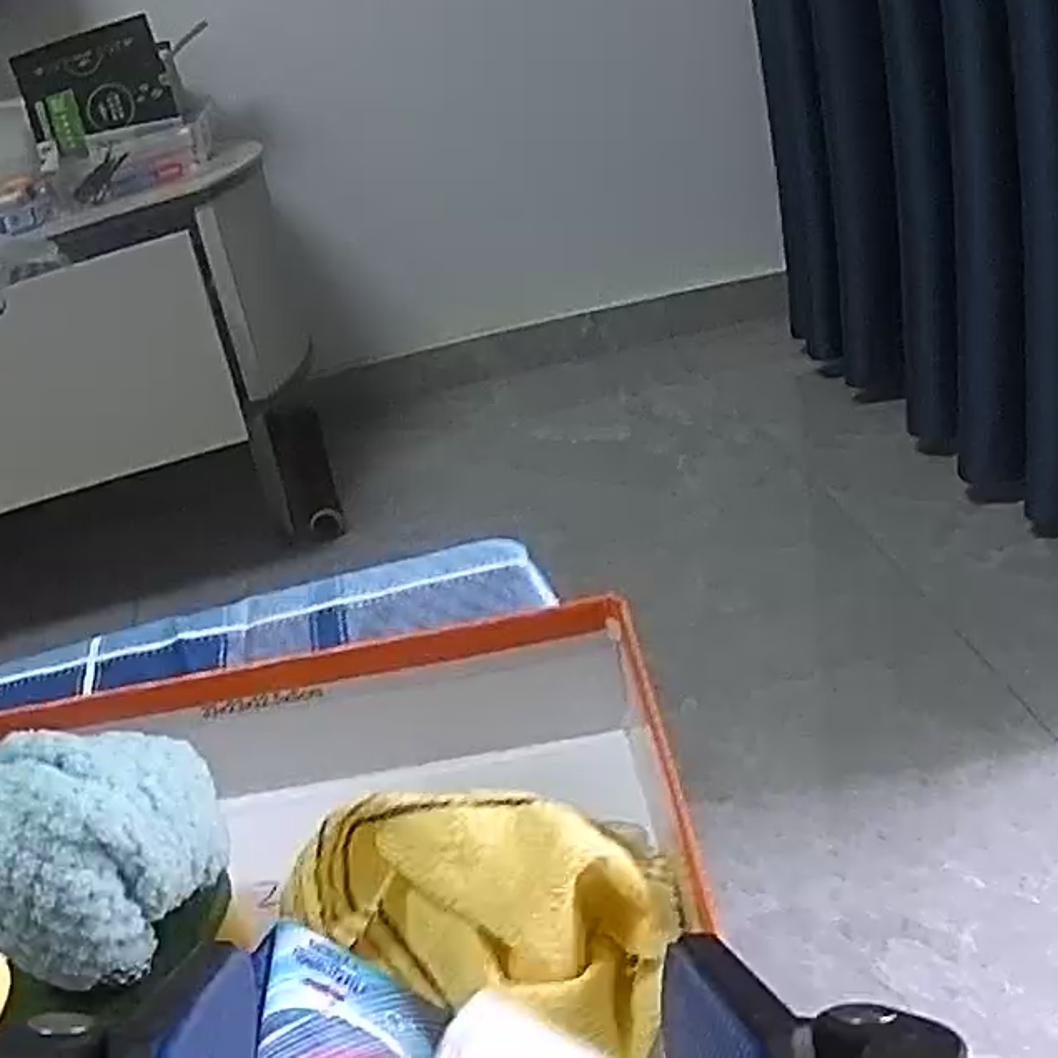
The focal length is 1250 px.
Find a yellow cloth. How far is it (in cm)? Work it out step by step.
Location: (458, 894)
Opposite edges: (457, 1005), (530, 794)
Size in pixels = √((530 - 457)² + (1005 - 794)²) = 223 px
True size ≈ 5.1 cm
Distance = focal length × true size / size in pixels = 1250 × 5.1 / 223 = 28.6 cm
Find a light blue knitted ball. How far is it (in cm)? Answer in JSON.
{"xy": [79, 834], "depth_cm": 26.1}
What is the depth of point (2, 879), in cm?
26.0
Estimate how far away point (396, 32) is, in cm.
146.5
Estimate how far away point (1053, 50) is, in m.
0.859
